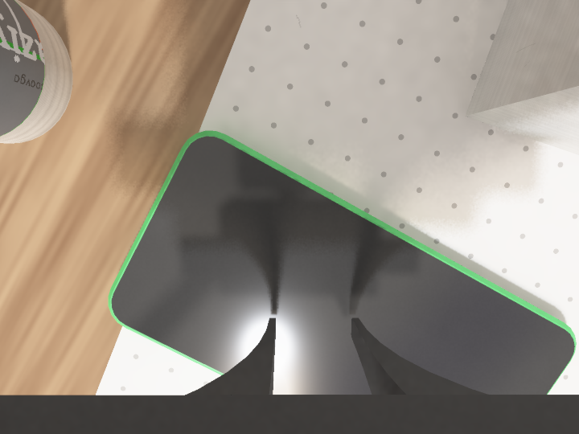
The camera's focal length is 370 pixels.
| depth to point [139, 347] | 14 centimetres |
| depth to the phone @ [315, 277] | 13 centimetres |
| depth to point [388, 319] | 13 centimetres |
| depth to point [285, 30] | 12 centimetres |
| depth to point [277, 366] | 13 centimetres |
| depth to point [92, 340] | 14 centimetres |
